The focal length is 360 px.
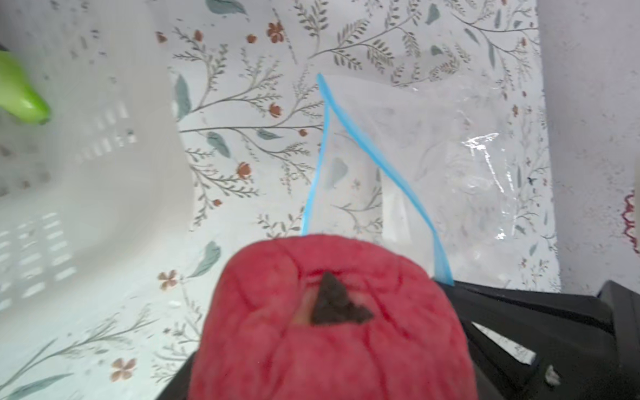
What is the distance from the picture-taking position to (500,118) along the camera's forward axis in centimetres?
49.3

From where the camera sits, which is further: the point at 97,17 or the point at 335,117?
the point at 335,117

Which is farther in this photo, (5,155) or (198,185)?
(198,185)

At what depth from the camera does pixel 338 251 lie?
0.275ft

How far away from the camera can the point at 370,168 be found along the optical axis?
356mm

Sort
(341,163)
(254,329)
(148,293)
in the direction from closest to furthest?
(254,329), (148,293), (341,163)

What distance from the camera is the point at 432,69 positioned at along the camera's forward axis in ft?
1.34

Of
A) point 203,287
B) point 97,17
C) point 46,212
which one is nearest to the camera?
point 97,17

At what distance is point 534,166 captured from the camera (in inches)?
21.99

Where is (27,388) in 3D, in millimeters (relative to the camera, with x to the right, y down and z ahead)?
(-162, 97, 215)

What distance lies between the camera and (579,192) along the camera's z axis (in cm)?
61.9

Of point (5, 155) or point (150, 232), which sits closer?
point (150, 232)

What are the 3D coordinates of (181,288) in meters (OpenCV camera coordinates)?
(-0.096, 0.056, 0.260)

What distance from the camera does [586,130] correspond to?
59.0 cm

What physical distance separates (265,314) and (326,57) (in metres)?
0.28

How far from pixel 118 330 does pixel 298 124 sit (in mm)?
186

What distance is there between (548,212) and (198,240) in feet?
1.86

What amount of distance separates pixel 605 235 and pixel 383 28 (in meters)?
0.53

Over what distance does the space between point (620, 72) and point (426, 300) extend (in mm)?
669

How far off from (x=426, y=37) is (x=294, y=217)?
25.4cm

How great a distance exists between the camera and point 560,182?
2.098 ft

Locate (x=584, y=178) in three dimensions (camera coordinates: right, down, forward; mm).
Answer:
(451, -35, 609)

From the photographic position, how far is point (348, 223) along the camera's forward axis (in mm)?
344
